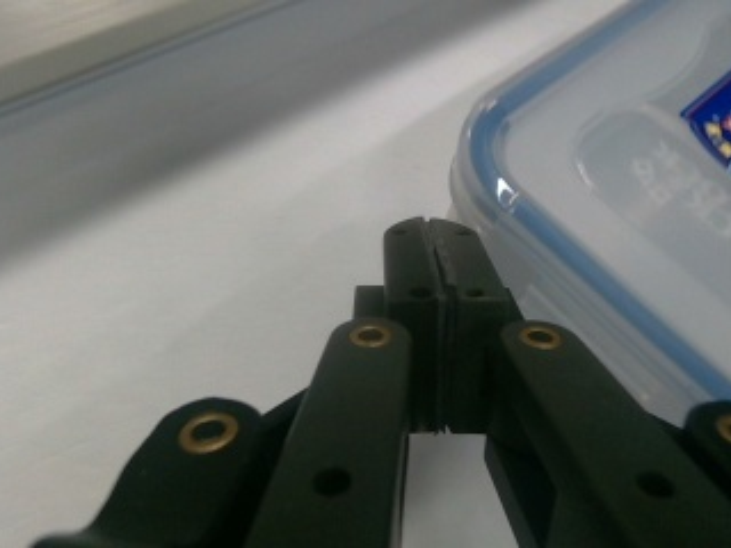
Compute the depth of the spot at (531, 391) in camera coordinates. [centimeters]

It's 6.4 cm away.

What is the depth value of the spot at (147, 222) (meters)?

Maybe 0.134 m.

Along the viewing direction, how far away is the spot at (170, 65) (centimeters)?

Its depth is about 16.0 cm.

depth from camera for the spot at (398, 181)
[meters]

Maybe 0.149 m.

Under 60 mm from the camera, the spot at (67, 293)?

no

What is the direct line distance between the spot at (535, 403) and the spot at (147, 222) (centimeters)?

Approximately 11.0 cm.

